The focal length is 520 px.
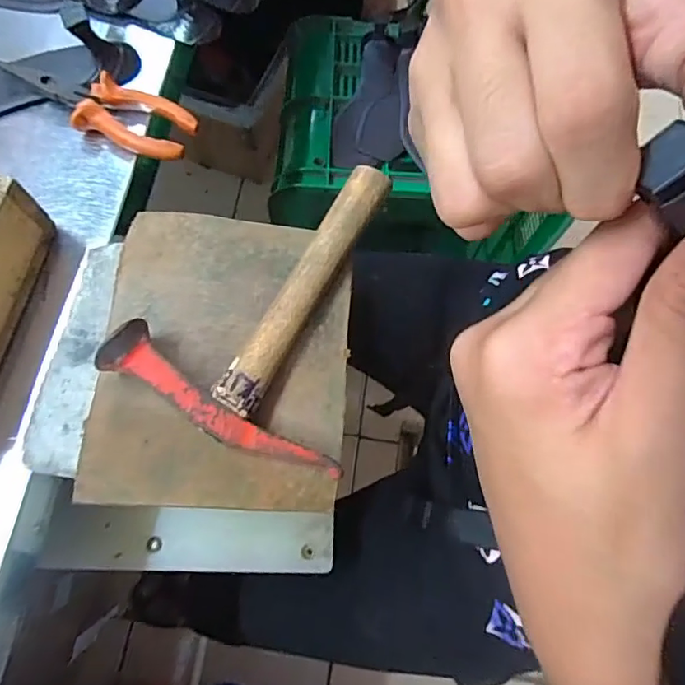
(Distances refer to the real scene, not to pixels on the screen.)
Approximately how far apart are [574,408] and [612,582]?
4.6 centimetres

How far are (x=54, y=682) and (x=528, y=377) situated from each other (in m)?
1.064

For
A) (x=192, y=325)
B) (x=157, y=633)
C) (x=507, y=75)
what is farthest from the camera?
(x=157, y=633)

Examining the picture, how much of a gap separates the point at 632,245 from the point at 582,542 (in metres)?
0.077

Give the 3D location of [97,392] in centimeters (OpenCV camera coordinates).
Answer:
(-14.5, 2.8, 31.2)

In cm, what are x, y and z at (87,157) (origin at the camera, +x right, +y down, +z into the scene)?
(-19.9, -14.6, 39.9)

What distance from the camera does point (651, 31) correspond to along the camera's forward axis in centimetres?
13.0

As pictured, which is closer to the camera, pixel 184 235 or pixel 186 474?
pixel 186 474

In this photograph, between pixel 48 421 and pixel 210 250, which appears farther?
pixel 210 250

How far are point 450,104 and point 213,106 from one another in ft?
3.473

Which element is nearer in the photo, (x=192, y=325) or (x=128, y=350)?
(x=128, y=350)

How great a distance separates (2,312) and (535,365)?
1.118ft

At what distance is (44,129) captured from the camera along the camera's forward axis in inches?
15.77

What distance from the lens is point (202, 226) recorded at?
35.3 cm

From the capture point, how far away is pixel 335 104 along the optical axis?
69.3 centimetres

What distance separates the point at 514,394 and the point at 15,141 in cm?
43.4

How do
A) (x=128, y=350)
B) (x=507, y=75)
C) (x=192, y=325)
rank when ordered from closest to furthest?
1. (x=507, y=75)
2. (x=128, y=350)
3. (x=192, y=325)

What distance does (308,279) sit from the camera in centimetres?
32.4

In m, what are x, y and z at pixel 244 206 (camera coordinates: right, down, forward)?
(-0.249, -0.349, 1.299)

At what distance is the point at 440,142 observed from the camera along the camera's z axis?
0.137 metres

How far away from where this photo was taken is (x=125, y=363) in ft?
0.951

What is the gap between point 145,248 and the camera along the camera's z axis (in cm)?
34.1

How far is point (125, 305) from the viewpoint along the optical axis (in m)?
0.328
